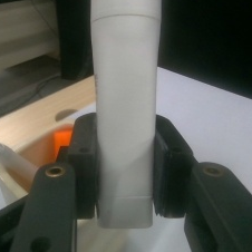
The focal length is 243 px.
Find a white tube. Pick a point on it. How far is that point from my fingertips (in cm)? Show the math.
Where the fingertips would meet: at (118, 134), depth ≈ 11.4 cm
White tube: at (125, 96), depth ≈ 8.5 cm
Ahead = object depth - fingertip depth = 8.5 - 11.4 = -2.9 cm
Right of the fingertips ≈ 0.0 cm
Down from the fingertips ≈ -1.5 cm
Straight-line distance = √(ahead² + right² + down²) = √((-2.9)² + 0.0² + (-1.5)²) = 3.3 cm
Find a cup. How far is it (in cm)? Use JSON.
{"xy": [28, 163], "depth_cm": 17.0}
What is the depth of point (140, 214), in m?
0.09
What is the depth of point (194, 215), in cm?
7.3
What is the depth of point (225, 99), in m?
0.44
